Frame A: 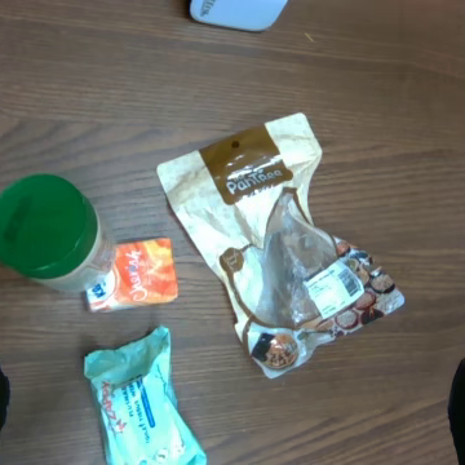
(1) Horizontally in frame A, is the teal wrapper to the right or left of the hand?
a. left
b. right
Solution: a. left
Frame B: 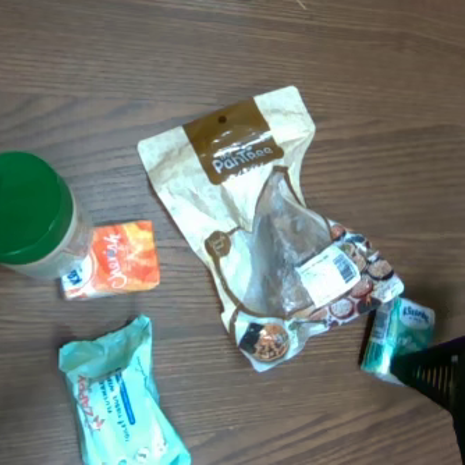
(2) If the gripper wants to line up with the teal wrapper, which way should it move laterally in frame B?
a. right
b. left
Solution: b. left
